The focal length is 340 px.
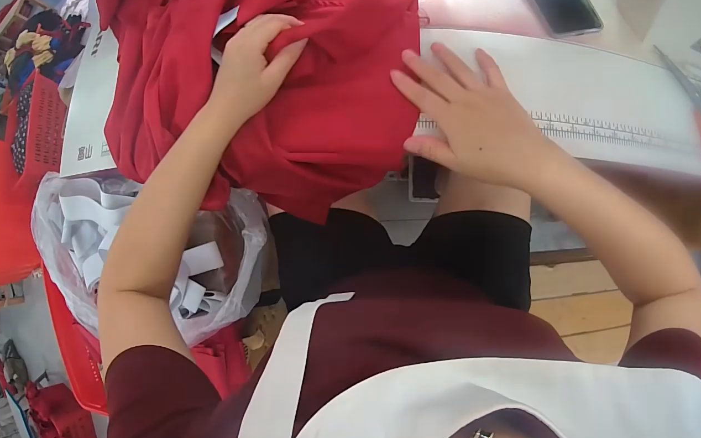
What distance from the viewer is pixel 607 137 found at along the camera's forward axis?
0.847ft

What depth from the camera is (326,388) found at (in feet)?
0.572

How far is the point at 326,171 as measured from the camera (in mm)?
353

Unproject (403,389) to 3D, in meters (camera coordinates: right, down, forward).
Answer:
(0.025, 0.088, 0.159)

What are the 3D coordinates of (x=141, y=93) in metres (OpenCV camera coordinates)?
(-0.258, -0.151, 0.334)

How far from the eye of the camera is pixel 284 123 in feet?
1.034

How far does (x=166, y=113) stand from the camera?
0.313m

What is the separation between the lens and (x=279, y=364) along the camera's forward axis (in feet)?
0.634

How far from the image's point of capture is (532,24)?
0.891 ft

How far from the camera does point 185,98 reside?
0.303 m

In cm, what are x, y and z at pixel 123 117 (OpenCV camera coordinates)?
(-28.4, -12.6, 33.8)

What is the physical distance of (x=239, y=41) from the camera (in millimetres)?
273
